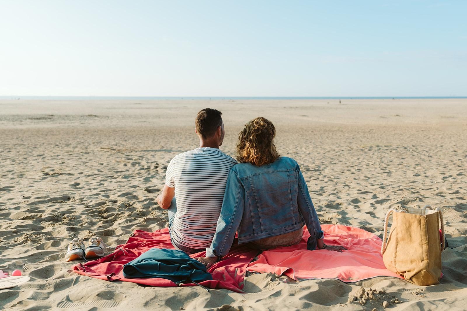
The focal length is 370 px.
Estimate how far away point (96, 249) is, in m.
3.604
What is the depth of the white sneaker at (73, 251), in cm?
356.1
